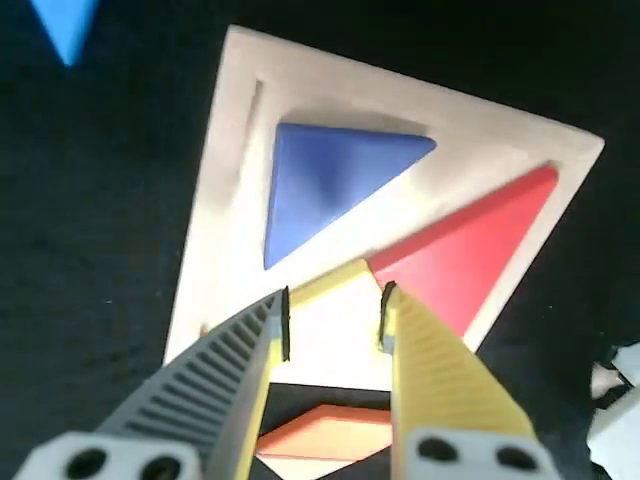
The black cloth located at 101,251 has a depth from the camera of 0.15 m.
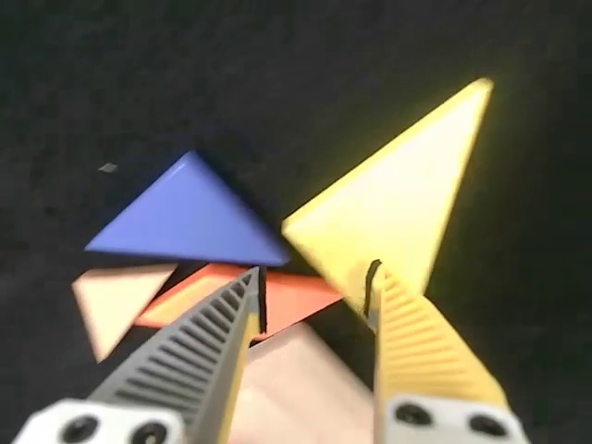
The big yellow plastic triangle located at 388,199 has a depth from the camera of 0.13 m.
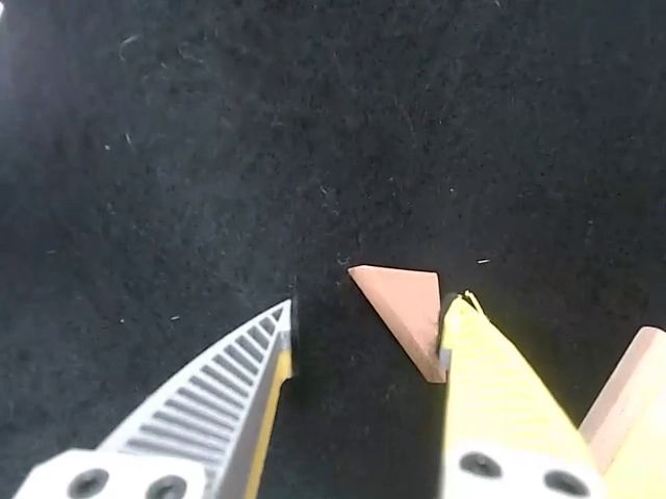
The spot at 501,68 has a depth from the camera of 0.18 m.
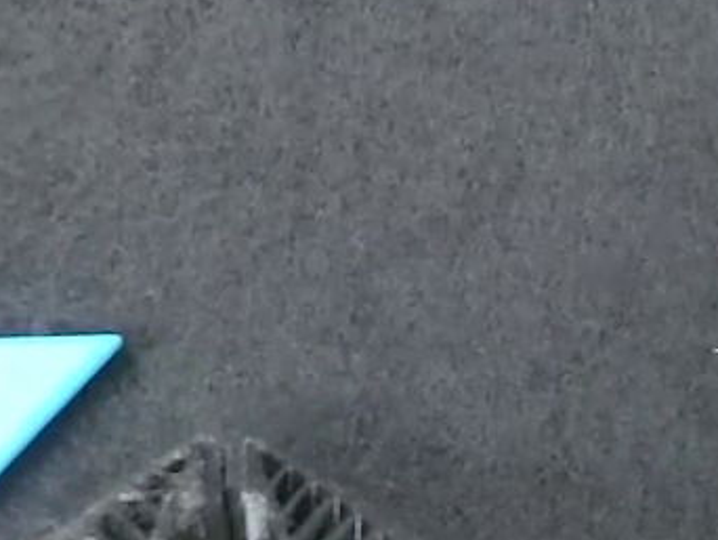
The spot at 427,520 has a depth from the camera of 0.14 m.
